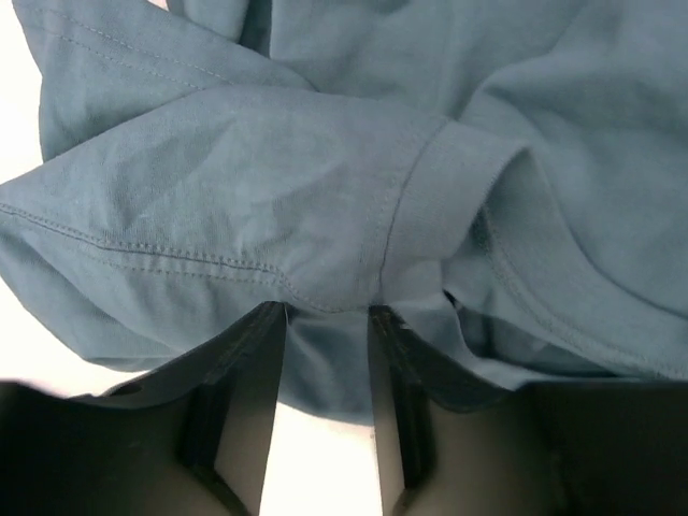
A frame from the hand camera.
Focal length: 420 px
In this image, which is closer: pixel (484,387) or pixel (46,245)? Tell me briefly. Answer: Pretty sure it's pixel (484,387).
Find the distance between pixel (300,213) and the camera. Tell me briefly. Answer: It's about 12.6 centimeters away.
How far away from the viewer does pixel (540,163) sit? Tell me briefly. Answer: Pixel (540,163) sits about 12.9 centimeters away.
What's the distance from my viewpoint to pixel (434,363)? Tell me briefly. Answer: Approximately 9.0 centimeters.
which of pixel (430,491) and pixel (409,268) does the camera see from farther away
Tell me briefly. Answer: That's pixel (409,268).
If you stretched a string from pixel (409,268) straight to pixel (430,491), how long would it be? Tell me briefly. Answer: Somewhere around 7.6 centimeters.
If you stretched a string from pixel (540,163) straight to pixel (434,363), how long would it be? Tell me briefly. Answer: The distance is about 7.8 centimeters.
how far is pixel (46,245) from pixel (484,387) in real life
Tell me briefly. Answer: Roughly 14.7 centimeters in a straight line.
